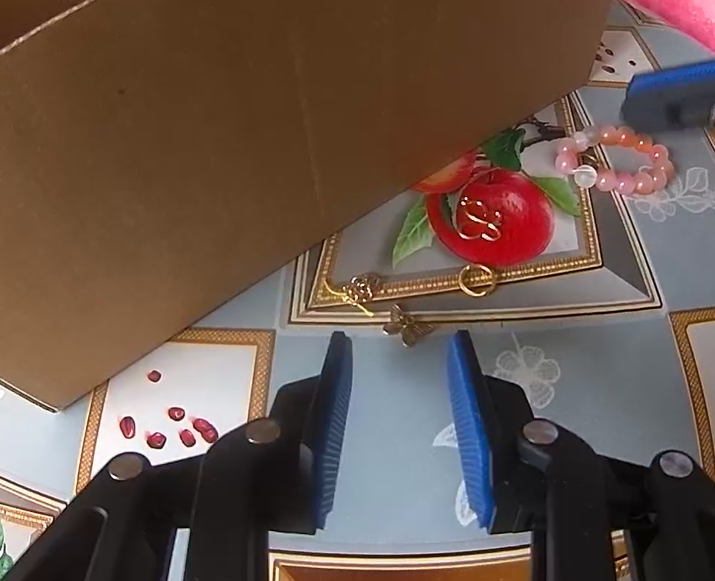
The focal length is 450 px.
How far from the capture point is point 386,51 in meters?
0.11

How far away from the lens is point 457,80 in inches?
5.36

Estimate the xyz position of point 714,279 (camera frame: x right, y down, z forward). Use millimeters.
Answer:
(140, 0, 137)

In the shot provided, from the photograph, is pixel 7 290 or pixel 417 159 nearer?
pixel 7 290

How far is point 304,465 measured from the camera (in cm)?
7.0

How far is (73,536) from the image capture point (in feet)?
0.17

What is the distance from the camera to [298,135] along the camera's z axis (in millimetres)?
115

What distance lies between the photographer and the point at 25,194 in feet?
0.25

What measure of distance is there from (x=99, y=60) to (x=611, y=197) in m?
0.18

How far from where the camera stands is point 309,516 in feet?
0.21

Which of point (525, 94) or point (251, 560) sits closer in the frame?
point (251, 560)

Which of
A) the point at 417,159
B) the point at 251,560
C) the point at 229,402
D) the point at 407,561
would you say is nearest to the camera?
the point at 251,560

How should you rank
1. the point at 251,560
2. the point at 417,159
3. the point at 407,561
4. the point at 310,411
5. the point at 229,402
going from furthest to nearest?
1. the point at 417,159
2. the point at 229,402
3. the point at 407,561
4. the point at 310,411
5. the point at 251,560

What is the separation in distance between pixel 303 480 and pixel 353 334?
7.8cm

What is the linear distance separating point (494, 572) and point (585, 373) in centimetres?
6.8

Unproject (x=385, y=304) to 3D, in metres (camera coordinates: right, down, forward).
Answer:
(0.009, 0.005, 0.149)

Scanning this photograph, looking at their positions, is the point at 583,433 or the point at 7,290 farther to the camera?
the point at 583,433

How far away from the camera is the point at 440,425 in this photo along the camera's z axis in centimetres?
12.7

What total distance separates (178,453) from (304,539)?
0.154 feet

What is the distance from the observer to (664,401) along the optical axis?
0.388ft

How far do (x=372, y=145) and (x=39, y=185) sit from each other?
0.323 ft

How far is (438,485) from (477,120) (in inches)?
5.24

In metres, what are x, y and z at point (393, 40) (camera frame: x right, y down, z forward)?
(0.009, -0.066, 0.106)
